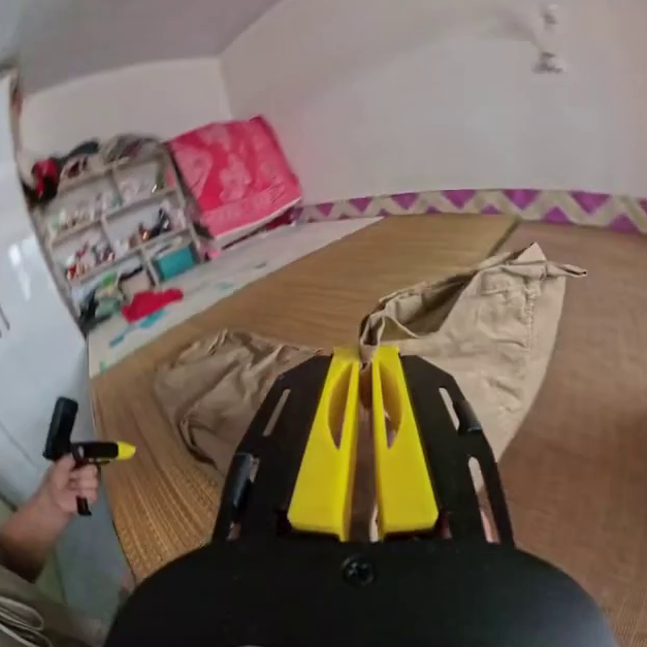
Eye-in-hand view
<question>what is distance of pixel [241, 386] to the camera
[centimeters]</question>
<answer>88.8 cm</answer>
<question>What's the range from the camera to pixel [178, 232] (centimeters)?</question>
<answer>388.6 cm</answer>
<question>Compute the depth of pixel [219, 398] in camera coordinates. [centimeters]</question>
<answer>86.7 cm</answer>
